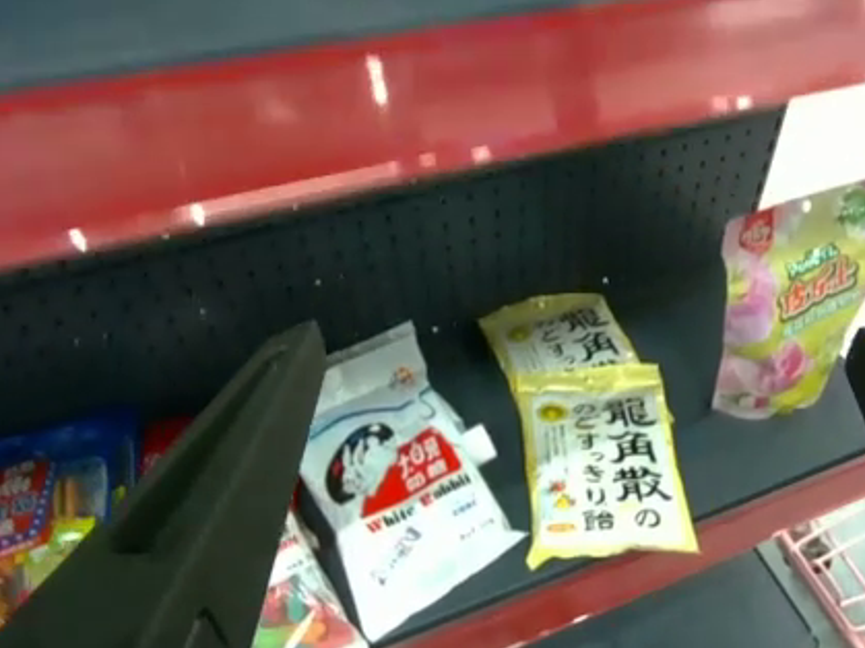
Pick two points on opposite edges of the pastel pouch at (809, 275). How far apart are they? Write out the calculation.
Real size ~ 19.5 cm
Opposite edges: (800, 409), (815, 192)
Apparent size = sqrt((815 - 800)**2 + (409 - 192)**2) = 218 px
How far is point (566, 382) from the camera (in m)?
0.62
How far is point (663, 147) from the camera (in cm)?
64.0
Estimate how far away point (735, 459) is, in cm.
58.9
